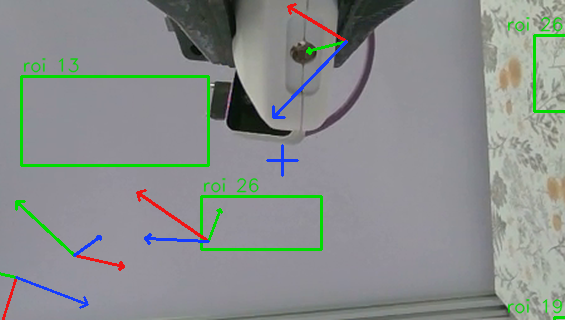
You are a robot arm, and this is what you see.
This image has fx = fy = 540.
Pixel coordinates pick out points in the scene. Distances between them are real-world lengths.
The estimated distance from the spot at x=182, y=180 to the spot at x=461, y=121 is 453 mm.
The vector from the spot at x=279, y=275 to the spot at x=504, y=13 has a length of 527 mm.
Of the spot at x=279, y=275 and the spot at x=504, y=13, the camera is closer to the spot at x=504, y=13.
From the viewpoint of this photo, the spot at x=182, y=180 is 874 mm away.
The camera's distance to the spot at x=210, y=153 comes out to 866 mm.
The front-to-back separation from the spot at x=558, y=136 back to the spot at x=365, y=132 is 251 mm.
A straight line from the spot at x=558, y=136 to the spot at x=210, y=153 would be 495 mm long.
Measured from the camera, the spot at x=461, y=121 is 856 mm away.
